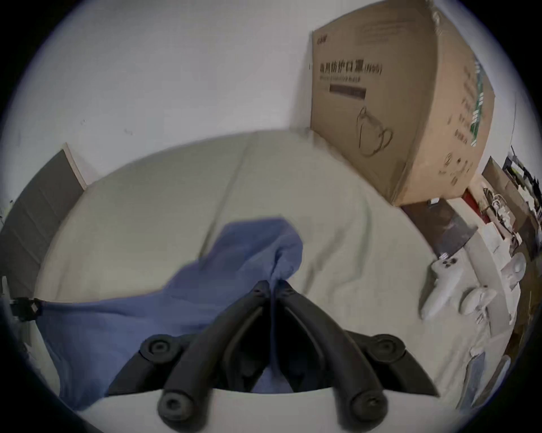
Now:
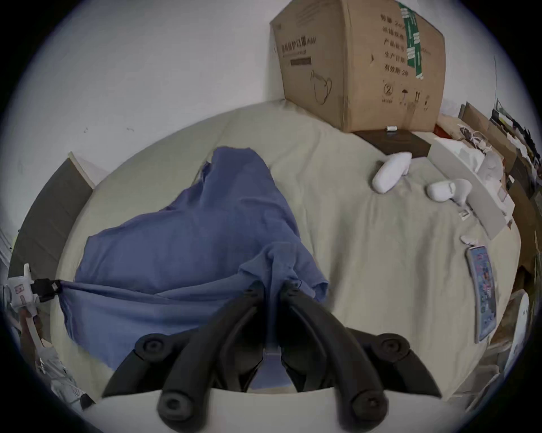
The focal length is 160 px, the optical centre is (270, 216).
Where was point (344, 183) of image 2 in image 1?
[397, 313]
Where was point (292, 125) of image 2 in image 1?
[330, 182]
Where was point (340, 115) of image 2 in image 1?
[392, 182]
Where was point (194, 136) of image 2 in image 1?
[199, 162]
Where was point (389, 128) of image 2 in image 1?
[432, 200]
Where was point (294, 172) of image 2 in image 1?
[344, 293]
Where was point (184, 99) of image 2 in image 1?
[194, 109]
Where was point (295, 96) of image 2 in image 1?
[327, 132]
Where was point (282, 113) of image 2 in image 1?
[313, 153]
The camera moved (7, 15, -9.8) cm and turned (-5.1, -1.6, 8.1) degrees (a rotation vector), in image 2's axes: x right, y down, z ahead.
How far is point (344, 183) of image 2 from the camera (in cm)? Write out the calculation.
In image 1: (397, 313)
Lens distortion: too large to triangulate
Estimated depth: about 25.0 cm
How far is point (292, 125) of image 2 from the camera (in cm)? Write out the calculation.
In image 1: (330, 182)
Lens distortion: too large to triangulate
Estimated depth: about 44.3 cm
